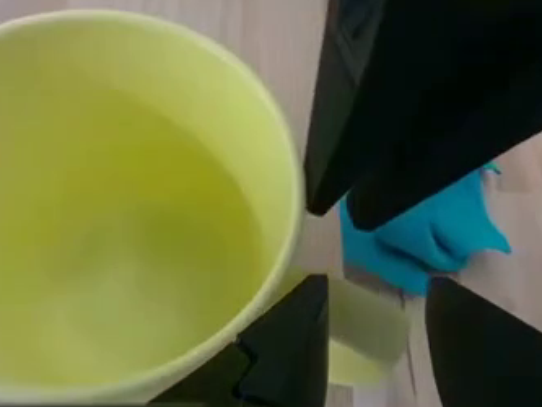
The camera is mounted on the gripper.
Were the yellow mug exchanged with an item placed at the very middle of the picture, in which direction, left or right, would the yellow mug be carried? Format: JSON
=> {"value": "right"}
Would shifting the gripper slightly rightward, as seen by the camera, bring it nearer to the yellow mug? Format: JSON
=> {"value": "no"}
